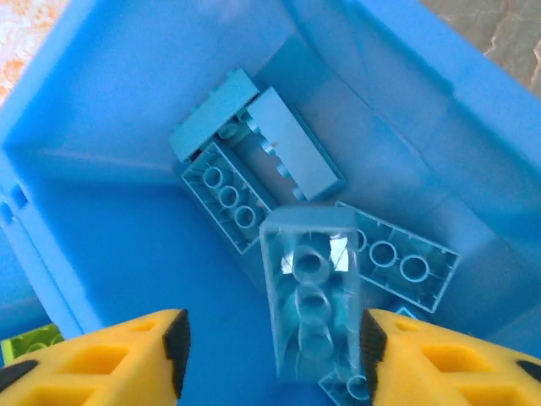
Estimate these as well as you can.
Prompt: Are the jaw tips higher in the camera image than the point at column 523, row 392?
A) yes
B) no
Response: A

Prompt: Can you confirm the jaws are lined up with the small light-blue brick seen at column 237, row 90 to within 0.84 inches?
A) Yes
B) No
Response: B

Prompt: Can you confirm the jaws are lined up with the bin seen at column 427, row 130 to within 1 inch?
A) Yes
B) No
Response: B

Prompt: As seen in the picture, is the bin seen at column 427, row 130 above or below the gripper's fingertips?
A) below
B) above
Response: B

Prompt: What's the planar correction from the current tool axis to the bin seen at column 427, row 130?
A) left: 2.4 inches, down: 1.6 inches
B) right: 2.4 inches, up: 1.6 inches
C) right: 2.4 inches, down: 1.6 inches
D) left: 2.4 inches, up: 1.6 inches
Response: B

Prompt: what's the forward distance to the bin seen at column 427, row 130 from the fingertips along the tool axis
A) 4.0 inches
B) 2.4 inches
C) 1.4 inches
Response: B

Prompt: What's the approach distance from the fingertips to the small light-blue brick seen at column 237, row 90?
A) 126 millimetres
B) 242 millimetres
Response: A

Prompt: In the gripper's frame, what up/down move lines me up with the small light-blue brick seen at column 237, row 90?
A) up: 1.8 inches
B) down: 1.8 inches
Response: A

